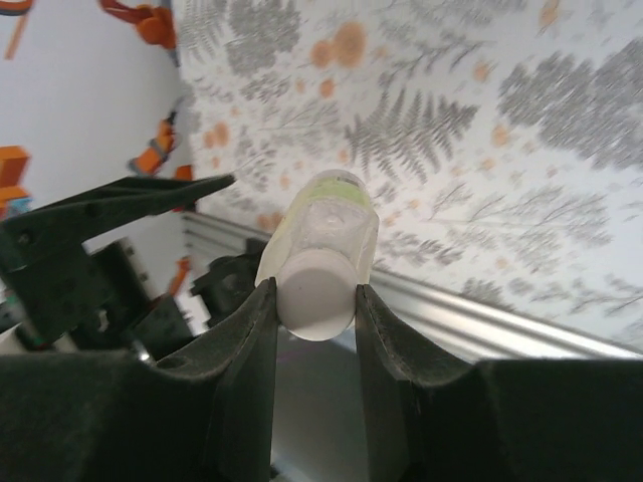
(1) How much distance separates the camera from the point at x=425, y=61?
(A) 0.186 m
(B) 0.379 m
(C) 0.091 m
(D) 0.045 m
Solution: B
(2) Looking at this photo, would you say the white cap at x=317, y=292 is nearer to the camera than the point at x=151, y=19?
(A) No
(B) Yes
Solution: B
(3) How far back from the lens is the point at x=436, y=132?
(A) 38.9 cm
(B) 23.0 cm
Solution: A
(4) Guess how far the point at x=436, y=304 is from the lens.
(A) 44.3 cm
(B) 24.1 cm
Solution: A
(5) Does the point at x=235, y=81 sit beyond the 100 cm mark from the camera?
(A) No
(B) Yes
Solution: A
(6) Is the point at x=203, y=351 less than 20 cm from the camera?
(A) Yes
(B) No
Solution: A
